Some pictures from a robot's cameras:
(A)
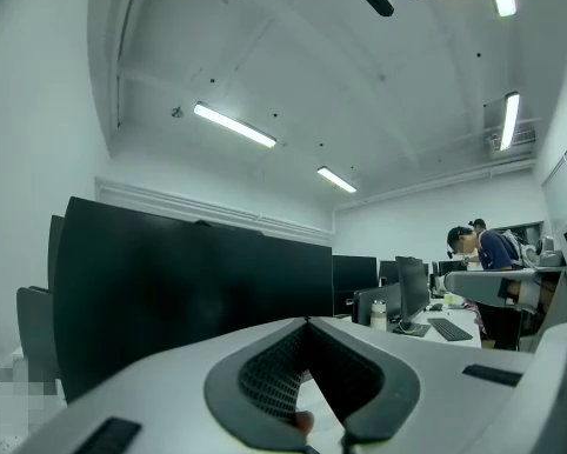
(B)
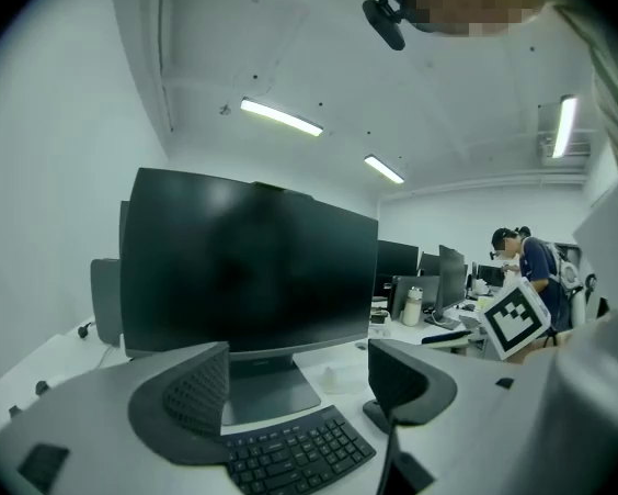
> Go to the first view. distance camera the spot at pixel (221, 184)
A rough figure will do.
Roughly 11 feet from the viewpoint.
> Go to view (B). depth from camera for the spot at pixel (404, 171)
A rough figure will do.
Roughly 12 feet from the viewpoint.
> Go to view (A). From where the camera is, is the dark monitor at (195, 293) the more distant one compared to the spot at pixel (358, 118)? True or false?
false
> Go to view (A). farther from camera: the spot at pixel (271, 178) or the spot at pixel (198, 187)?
That's the spot at pixel (271, 178).
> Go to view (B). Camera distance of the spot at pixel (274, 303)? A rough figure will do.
Roughly 1 foot.
